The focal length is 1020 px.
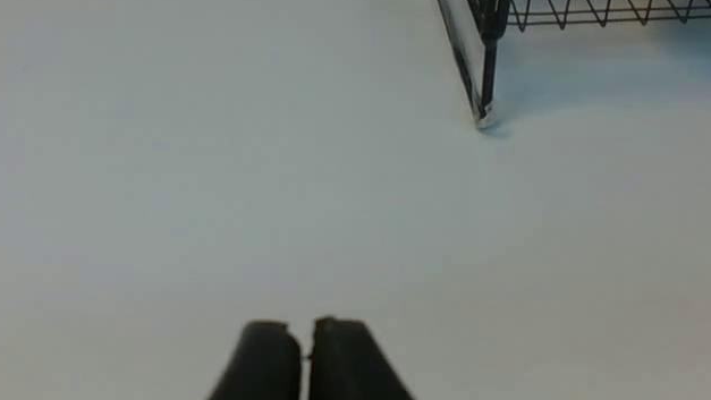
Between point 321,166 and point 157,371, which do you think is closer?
point 157,371

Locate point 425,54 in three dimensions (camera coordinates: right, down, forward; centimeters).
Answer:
(2.7, -5.7, 40.0)

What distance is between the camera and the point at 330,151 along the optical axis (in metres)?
0.355

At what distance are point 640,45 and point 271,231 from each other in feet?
0.585

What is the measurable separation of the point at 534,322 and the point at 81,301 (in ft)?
0.439

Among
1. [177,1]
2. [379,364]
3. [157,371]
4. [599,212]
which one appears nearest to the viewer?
[379,364]

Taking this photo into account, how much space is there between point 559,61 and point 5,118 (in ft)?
0.689

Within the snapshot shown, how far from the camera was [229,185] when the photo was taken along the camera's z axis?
340 millimetres

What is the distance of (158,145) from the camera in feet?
1.155

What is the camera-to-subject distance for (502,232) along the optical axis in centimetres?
33.3

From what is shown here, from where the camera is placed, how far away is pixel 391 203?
1.111 feet

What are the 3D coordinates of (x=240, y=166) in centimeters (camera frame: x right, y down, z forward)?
(-3.9, -1.2, 34.7)

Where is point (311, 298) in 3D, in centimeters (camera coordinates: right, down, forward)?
(-1.3, 2.9, 30.8)

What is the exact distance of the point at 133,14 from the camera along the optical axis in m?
0.407

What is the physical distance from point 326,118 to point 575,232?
0.096 meters

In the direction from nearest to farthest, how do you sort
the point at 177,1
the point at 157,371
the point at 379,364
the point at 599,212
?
the point at 379,364
the point at 157,371
the point at 599,212
the point at 177,1

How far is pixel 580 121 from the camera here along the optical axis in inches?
14.80

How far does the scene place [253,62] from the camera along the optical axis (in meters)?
0.389

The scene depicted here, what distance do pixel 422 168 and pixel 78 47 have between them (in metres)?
0.144

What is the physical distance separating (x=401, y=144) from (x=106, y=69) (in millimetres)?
116

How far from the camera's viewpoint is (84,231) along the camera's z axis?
320mm

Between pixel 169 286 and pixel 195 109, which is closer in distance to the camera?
pixel 169 286
